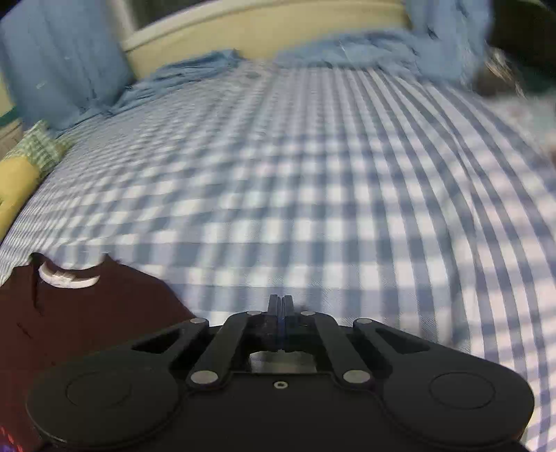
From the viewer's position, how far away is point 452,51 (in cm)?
41.8

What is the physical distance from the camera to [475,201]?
0.701 feet

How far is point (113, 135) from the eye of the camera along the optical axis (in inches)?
22.95

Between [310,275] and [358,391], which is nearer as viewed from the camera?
[358,391]

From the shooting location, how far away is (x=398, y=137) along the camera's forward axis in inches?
12.13

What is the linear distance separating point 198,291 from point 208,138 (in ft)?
0.955

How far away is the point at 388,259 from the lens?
0.649 feet

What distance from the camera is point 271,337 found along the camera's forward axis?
9.5cm

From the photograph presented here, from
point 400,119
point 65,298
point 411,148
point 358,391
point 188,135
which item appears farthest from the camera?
point 188,135

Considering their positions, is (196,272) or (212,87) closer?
(196,272)

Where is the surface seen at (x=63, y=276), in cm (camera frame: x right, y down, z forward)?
(-28.9, 4.7, 24.9)

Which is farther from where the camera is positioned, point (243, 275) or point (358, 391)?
point (243, 275)

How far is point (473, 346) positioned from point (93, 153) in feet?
2.678

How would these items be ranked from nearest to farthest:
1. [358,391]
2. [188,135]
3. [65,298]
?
[358,391] → [65,298] → [188,135]

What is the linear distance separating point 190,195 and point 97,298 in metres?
0.165

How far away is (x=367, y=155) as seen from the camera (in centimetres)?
29.2

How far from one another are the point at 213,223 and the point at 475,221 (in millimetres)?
264

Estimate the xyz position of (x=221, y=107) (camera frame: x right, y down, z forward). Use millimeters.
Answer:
(-130, -285, 492)

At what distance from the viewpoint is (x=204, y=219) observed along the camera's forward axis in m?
0.266

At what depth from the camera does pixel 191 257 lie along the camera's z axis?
23.5cm

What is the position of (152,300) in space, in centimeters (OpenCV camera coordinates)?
(-11.4, 5.3, 20.3)

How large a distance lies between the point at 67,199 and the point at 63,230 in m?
0.129

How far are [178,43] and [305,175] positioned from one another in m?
0.963
